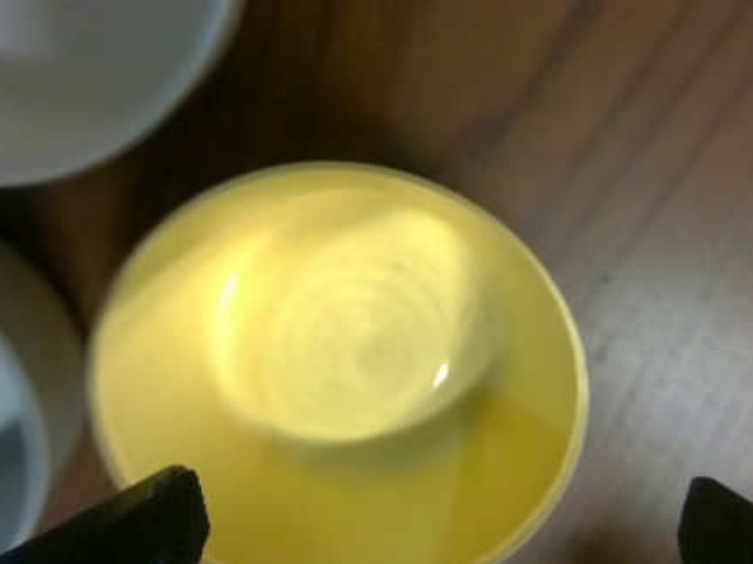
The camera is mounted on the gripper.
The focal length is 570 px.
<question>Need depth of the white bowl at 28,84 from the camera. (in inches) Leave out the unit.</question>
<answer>6.0</answer>
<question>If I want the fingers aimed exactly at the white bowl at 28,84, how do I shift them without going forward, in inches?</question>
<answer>left by 4.3 / up by 2.5</answer>
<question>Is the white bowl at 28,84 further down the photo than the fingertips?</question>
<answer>no</answer>
